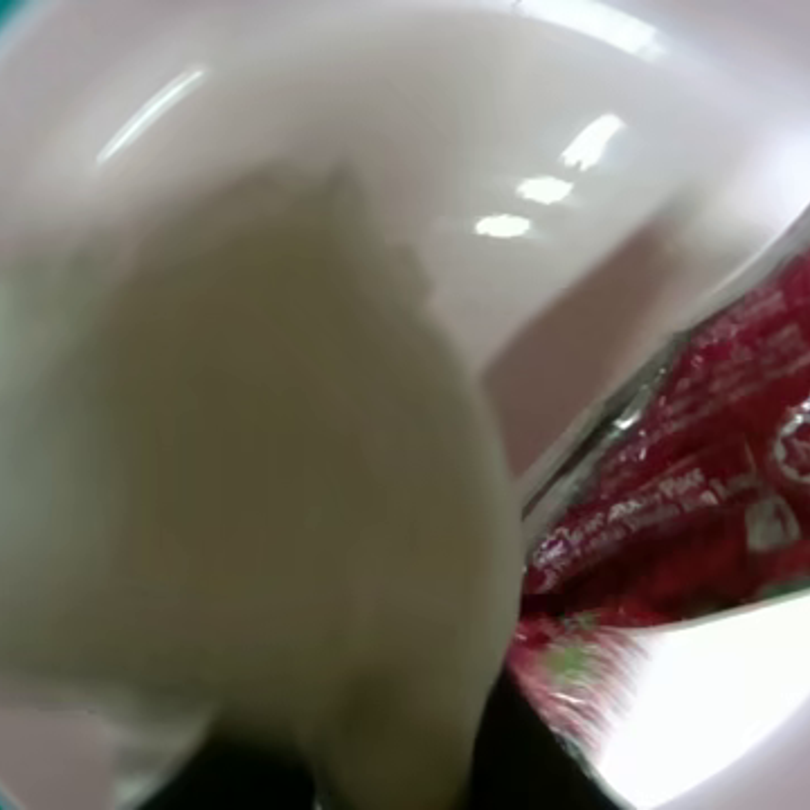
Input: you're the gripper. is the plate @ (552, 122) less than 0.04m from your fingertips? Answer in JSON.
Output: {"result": false}
